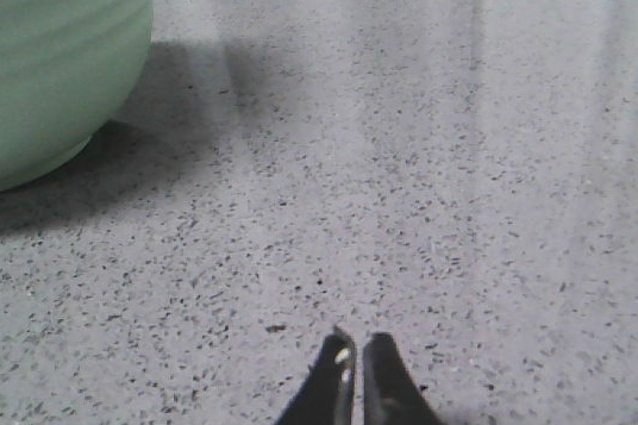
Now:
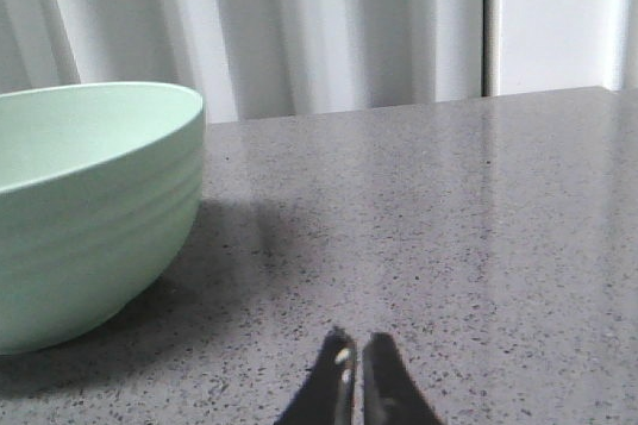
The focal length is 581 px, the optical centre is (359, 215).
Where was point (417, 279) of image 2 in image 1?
[399, 112]
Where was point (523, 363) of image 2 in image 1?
[511, 189]
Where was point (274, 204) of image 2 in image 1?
[243, 43]
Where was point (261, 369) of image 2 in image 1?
[232, 205]
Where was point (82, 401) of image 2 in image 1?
[41, 242]
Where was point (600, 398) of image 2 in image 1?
[592, 218]
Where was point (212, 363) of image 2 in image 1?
[180, 201]
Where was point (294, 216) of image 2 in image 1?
[265, 54]
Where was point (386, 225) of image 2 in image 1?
[366, 61]
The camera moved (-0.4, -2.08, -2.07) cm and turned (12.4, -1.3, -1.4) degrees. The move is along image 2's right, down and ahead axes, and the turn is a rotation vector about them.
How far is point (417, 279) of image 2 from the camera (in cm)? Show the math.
Match in image 1: (399, 112)
Lens distortion: small
Corrected for the turn = (399, 112) rotated by (-12.4, 1.3, 1.4) degrees = (413, 240)
Parallax in y = 240 - 279 = -39 px
Pixels from centre = 240 - 215 = 25 px
Depth = (focal length · move down - pixels from centre · move ahead) / parallax = (581 · (-2.08) - 25 · (-2.07)) / (-39) = (-1208.48 - (-51.75)) / (-39) = -1156.73 / (-39) = 29.7 cm
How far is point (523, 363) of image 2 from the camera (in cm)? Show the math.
Match in image 1: (511, 189)
Lens distortion: small
Corrected for the turn = (511, 189) rotated by (-12.4, 1.3, 1.4) degrees = (527, 320)
Parallax in y = 320 - 363 = -43 px
Pixels from centre = 320 - 215 = 105 px
Depth = (focal length · move down - pixels from centre · move ahead) / parallax = (581 · (-2.08) - 105 · (-2.07)) / (-43) = (-1208.48 - (-217.35)) / (-43) = -991.13 / (-43) = 23.0 cm
